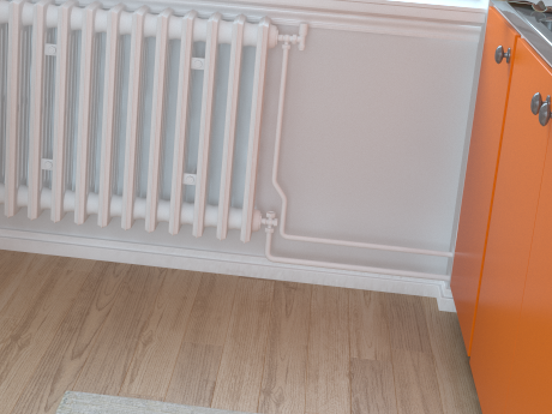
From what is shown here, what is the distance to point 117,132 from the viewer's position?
2.81 meters

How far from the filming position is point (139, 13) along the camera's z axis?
2625 millimetres

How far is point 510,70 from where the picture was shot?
2.26 metres

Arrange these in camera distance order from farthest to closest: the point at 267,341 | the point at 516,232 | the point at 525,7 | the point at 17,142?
the point at 17,142 > the point at 267,341 > the point at 525,7 > the point at 516,232

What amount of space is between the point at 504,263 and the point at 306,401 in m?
0.54

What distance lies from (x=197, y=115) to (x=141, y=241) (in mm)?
401

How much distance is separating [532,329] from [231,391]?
30.1 inches

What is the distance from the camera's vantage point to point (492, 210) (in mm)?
2327

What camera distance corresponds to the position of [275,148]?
9.12 ft

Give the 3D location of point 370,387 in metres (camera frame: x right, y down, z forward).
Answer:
(0.21, 0.40, 2.45)

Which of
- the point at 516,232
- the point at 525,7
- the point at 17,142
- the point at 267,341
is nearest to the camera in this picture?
the point at 516,232

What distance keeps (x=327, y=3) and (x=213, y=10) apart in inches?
11.8

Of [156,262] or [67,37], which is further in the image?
[156,262]

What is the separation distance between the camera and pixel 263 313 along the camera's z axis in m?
2.75

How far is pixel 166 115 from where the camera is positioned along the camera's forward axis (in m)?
2.80

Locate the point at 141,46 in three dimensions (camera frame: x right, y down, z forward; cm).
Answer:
(-34, -41, 265)

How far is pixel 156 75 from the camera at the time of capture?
2.67 meters

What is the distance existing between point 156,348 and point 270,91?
75 centimetres

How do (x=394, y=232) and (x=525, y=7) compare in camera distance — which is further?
(x=394, y=232)

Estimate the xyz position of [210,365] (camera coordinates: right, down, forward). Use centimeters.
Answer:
(-15, 36, 247)

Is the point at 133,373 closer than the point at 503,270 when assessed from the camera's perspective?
No

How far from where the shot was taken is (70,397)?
7.42 feet

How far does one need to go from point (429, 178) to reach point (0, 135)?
116 centimetres
